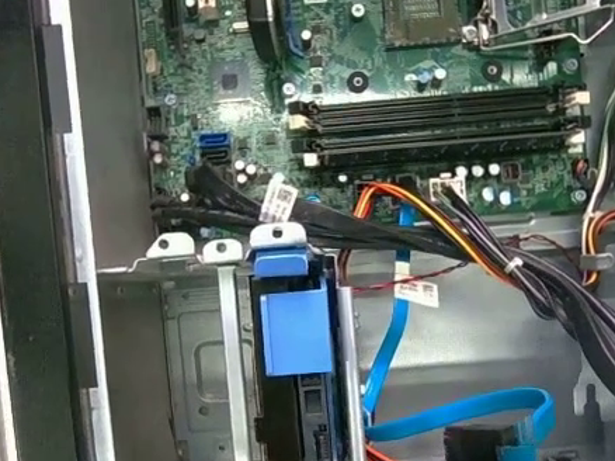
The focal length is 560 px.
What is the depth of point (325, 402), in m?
0.183
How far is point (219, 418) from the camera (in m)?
0.333
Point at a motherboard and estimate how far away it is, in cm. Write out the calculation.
Location: (329, 79)
Opposite edges: (145, 91), (584, 91)
Size in pixels = 584 − 145 = 439 px
Real size ≈ 24.0 cm
Distance from the camera = focal length × real size / size in pixels = 560 × 24.0 / 439 = 30.6 cm
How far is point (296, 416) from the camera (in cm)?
18.3
